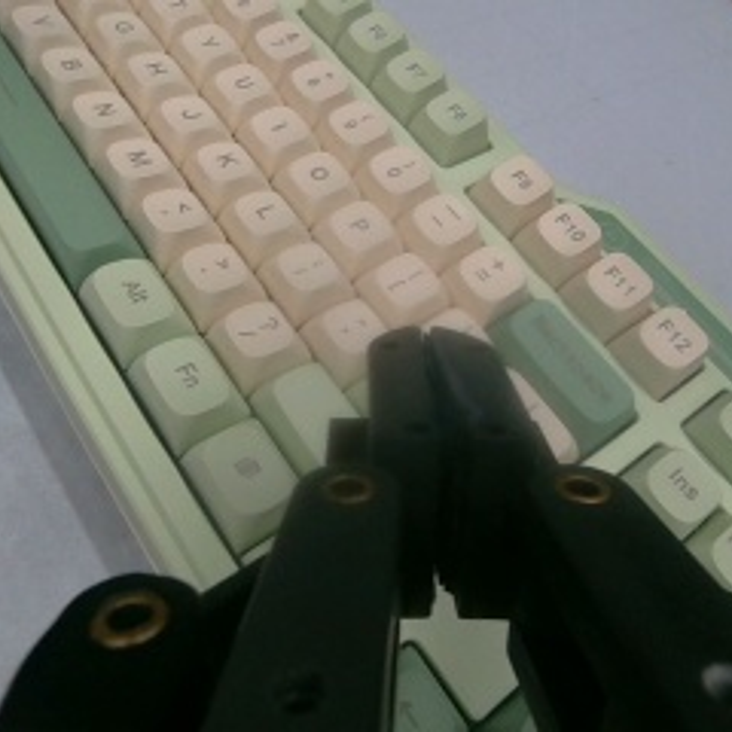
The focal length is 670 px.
Measure longest side of the Shift key seen at (574, 379). 3.5 centimeters
